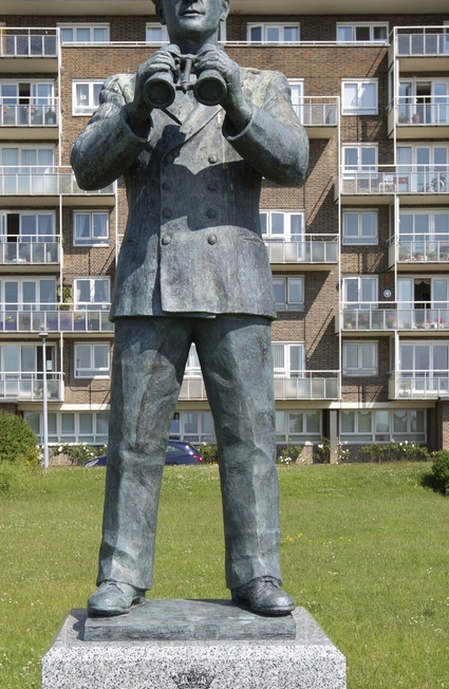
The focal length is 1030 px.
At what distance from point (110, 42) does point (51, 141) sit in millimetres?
4825

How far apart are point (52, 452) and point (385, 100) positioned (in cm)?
2117

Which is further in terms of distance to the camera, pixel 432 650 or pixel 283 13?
pixel 283 13

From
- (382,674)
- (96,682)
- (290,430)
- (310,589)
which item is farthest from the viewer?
(290,430)

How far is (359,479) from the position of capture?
28558 mm

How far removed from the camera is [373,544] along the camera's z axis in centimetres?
1548

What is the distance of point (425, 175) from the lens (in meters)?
45.5

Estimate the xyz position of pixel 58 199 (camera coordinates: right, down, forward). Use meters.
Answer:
(-7.11, -6.19, 44.65)

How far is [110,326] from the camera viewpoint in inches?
1715

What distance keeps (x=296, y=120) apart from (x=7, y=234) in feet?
138

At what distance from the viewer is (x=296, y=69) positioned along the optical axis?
46.3 m

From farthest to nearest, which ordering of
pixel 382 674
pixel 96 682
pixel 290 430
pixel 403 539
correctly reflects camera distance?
pixel 290 430, pixel 403 539, pixel 382 674, pixel 96 682

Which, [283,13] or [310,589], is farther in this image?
[283,13]

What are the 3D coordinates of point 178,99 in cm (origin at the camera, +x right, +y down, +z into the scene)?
(-20, -103, 446)

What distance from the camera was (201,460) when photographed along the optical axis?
37027mm

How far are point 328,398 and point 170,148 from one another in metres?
40.1

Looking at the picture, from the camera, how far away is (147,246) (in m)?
4.29

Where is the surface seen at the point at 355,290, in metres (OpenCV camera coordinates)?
(5.75, -2.35, 46.22)

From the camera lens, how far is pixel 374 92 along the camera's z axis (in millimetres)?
47288

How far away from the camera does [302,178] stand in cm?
456

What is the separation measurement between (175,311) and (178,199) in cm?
46

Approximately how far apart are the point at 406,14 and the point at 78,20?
586 inches

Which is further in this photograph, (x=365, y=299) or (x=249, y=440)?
(x=365, y=299)
